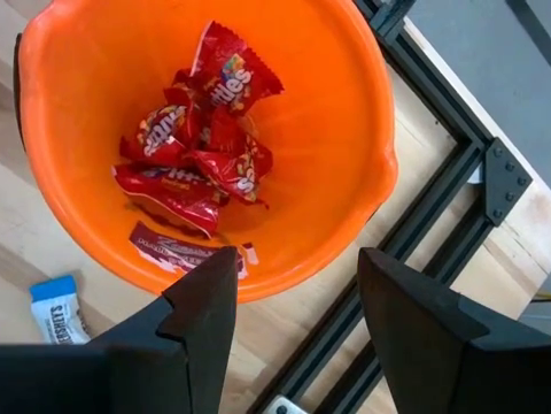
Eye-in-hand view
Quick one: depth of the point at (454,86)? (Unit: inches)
13.8 inches
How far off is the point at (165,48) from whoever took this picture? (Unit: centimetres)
22.3 centimetres
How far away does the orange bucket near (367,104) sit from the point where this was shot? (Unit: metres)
0.193 metres
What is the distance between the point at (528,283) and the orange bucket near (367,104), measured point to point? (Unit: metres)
0.329 metres
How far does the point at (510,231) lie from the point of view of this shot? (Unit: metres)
0.383 metres
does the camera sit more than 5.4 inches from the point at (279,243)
Yes
